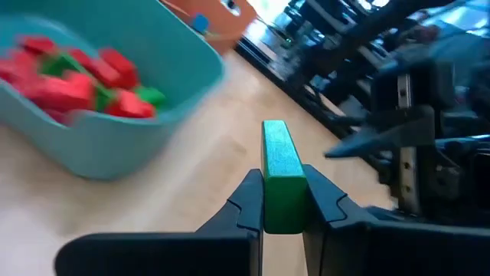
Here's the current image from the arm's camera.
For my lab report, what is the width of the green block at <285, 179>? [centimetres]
To fit around the green block at <285, 179>, the fingers should spread 1.3 centimetres.

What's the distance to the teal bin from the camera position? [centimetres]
Relative to the camera, the teal bin sits at a depth of 20.2 centimetres.

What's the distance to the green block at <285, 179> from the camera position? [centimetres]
The camera is separated from the green block at <285, 179> by 8.1 centimetres.

